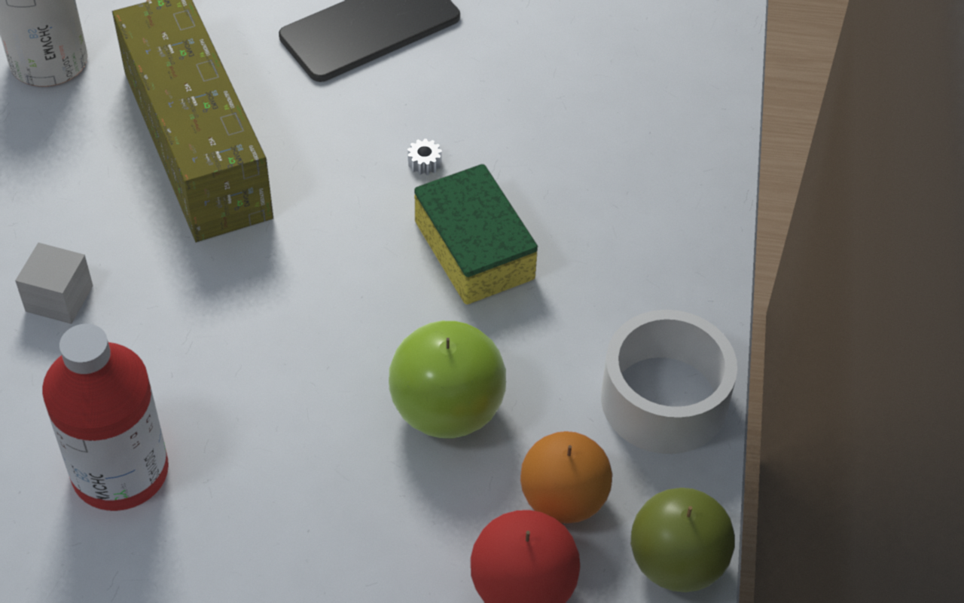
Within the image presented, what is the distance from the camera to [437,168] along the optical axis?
1.354m

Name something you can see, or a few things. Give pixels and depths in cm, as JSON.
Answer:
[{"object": "bottle", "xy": [105, 420], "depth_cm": 107.3}, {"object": "gear", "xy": [428, 160], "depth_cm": 134.2}]

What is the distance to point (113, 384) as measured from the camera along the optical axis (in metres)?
1.070

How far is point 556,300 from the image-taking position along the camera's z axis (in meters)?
1.276

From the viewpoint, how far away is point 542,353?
1246mm

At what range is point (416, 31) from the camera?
1.439 m

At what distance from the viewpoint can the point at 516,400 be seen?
1.220 metres

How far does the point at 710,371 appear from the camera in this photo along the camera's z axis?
1.224 meters

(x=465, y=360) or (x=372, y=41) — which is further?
(x=372, y=41)

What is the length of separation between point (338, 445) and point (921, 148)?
1.560ft

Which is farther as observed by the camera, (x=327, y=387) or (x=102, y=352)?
(x=327, y=387)

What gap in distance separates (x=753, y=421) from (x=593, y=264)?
807 mm

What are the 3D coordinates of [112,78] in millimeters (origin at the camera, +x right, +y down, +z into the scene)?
(-312, -189, 1408)

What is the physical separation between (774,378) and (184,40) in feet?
2.983

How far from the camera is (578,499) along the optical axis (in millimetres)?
1119

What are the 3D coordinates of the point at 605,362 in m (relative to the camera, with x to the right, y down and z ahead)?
(0.088, 0.044, 1.196)

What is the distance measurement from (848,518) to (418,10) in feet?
1.851

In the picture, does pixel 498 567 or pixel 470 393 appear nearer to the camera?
pixel 498 567
